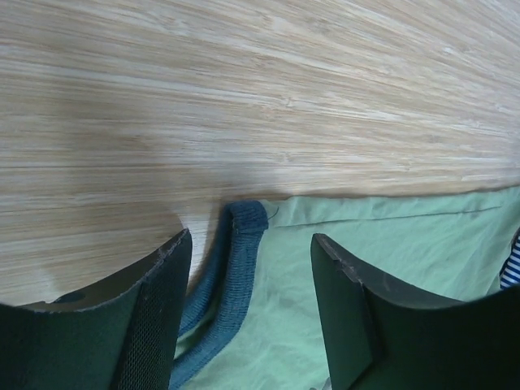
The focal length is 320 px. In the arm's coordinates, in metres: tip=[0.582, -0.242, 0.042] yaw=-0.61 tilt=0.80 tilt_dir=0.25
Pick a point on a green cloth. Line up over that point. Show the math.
Green cloth: at (447, 244)
Spot straight below the gripper: (240, 227)
Error right in the image ≈ 0.243 m
Error up in the image ≈ -0.078 m
Image right, in the arm's axes = (cos(yaw), sin(yaw)) = (cos(-0.61), sin(-0.61)) = (0.820, -0.573)
Image up, in the arm's axes = (-sin(yaw), cos(yaw)) = (0.573, 0.820)
Move = error right × image right + error up × image up = 0.243 × (0.820, -0.573) + (-0.078) × (0.573, 0.820) = (0.155, -0.203) m
Goal = tip + move = (0.582, -0.242) + (0.155, -0.203) = (0.737, -0.445) m
Length of the move = √(0.155² + (-0.203)²) = 0.255 m
Already lined up (within 0.02 m)? 0.255 ≥ 0.02, so no
